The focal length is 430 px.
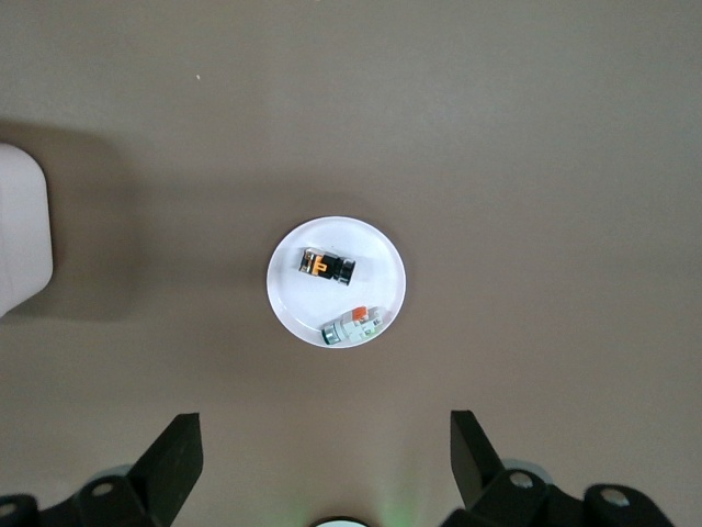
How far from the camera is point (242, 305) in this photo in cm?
58.8

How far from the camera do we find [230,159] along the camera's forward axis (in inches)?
20.96

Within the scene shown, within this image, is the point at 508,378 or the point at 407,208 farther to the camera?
the point at 508,378

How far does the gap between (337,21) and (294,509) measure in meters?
0.715

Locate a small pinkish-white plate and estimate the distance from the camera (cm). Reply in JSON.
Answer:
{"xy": [383, 289], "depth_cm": 57.4}

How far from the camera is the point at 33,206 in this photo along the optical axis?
0.503 m

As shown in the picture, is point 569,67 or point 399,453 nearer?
point 569,67

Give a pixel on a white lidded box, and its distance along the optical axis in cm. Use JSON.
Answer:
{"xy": [22, 231], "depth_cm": 48.2}

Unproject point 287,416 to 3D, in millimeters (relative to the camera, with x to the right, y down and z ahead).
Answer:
(-99, 228, 638)

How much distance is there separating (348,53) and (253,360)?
1.398ft

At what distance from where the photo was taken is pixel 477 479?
116 millimetres

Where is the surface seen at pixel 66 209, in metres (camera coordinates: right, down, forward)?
(-0.375, -0.073, 0.548)

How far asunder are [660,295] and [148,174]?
0.708 meters

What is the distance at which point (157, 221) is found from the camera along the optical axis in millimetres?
554

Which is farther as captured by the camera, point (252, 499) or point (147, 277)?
point (252, 499)

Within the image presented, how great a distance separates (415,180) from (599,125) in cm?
23.7

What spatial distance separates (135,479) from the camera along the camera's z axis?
0.113 m

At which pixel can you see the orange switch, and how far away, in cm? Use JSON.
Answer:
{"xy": [329, 267], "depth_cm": 53.5}

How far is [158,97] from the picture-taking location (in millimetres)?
511

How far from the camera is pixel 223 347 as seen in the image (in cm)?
60.5
